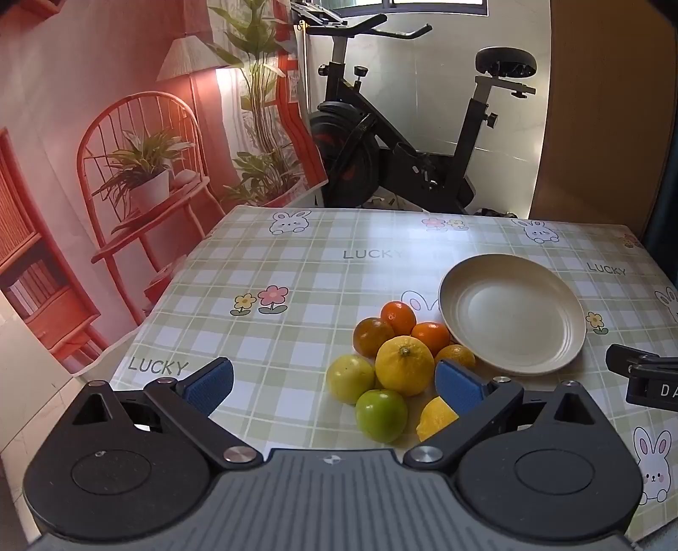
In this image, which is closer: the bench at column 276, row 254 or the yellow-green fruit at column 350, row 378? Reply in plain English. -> The yellow-green fruit sits closer.
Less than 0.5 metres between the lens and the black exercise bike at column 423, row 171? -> nope
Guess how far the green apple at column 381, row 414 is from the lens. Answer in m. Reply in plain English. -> I'd estimate 0.24 metres.
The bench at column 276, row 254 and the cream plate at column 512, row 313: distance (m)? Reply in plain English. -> My estimate is 0.35 metres.
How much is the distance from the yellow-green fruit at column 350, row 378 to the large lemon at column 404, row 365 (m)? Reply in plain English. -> Estimated: 0.05 metres.
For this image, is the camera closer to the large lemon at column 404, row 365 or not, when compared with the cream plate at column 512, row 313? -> yep
